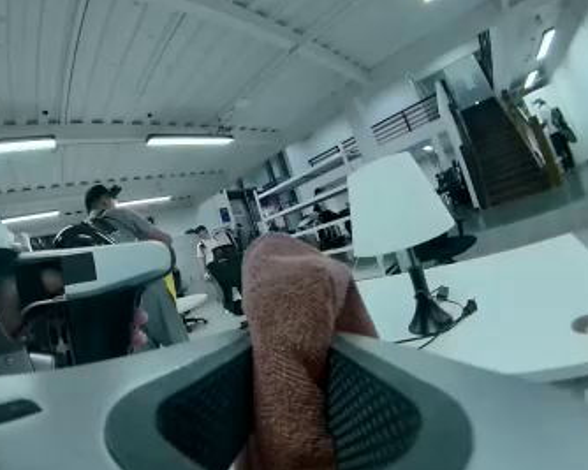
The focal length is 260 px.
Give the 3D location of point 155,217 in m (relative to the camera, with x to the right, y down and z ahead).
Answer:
(-2.927, -0.328, 5.247)

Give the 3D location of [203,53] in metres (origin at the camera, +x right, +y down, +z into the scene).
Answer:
(-0.872, -1.712, 2.108)

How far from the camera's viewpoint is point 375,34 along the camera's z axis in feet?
8.136

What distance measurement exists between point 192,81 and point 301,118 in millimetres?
2127

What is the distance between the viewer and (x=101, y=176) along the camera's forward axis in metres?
3.837

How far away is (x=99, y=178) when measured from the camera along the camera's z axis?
3.884 meters

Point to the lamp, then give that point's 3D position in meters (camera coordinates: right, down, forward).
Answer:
(404,208), at (0.205, -0.046, 0.473)

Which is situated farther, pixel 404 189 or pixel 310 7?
pixel 310 7

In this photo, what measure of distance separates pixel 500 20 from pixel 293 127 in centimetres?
346.4

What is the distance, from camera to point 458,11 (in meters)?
2.200

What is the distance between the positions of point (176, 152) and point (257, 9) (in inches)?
111.20

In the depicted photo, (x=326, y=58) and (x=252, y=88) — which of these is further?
(x=252, y=88)

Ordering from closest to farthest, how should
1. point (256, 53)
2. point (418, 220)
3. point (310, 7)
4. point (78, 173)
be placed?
point (418, 220)
point (310, 7)
point (256, 53)
point (78, 173)

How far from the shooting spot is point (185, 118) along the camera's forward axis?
3.184m

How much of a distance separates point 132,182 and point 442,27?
18.228 ft

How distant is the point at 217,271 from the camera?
3.075m

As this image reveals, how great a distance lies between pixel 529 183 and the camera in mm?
3720

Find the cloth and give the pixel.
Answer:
(286,411)

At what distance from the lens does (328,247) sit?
4130 mm
